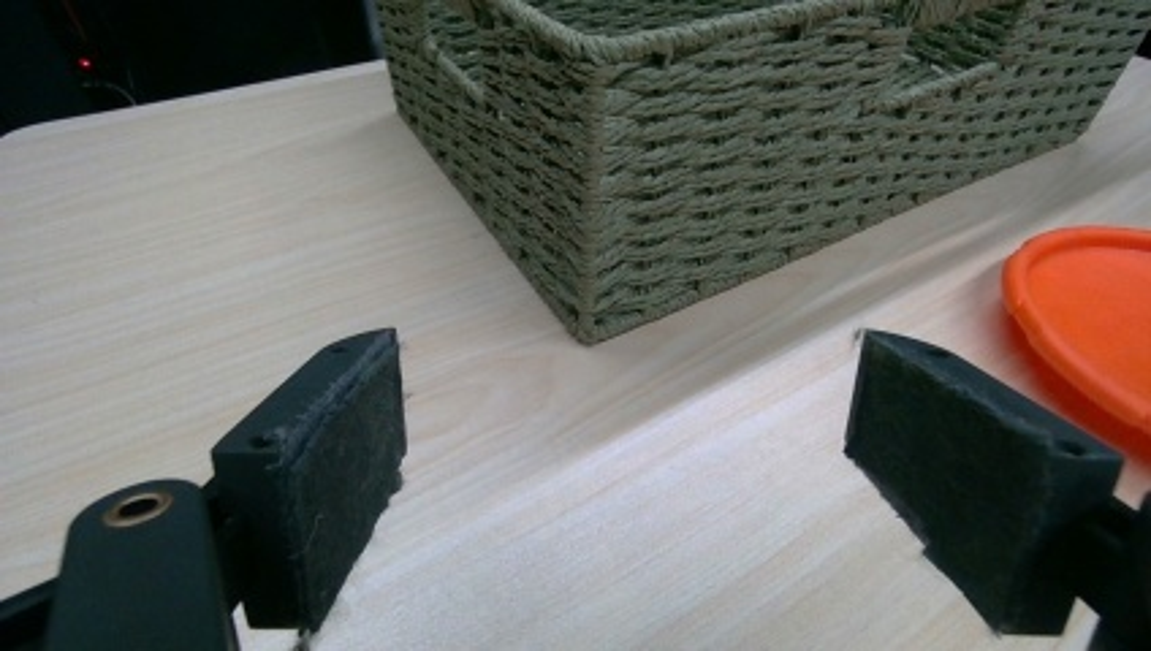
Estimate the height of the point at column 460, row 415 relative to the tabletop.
0.0 cm
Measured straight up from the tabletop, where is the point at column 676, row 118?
9.1 cm
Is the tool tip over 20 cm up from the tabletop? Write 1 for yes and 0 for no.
0
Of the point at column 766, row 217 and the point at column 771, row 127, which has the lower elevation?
The point at column 766, row 217
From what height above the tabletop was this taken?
18.5 cm
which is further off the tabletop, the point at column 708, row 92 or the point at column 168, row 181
The point at column 708, row 92
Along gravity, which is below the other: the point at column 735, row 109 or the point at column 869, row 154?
The point at column 869, row 154
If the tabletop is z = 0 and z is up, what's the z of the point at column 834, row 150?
5.7 cm
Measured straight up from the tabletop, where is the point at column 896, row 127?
5.7 cm
